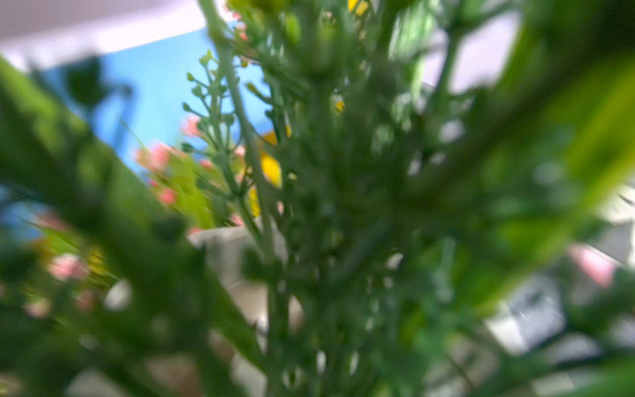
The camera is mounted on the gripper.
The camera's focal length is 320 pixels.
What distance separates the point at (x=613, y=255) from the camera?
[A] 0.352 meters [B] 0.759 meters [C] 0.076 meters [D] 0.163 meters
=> [A] 0.352 meters
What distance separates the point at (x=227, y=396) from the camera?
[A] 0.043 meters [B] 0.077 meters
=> [B] 0.077 meters
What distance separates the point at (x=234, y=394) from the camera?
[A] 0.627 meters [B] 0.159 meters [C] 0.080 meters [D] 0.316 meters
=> [C] 0.080 meters
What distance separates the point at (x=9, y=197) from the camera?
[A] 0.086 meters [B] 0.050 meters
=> [B] 0.050 meters
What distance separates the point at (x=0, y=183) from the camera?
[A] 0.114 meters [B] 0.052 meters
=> [B] 0.052 meters
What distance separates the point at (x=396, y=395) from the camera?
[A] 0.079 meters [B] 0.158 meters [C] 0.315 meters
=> [A] 0.079 meters
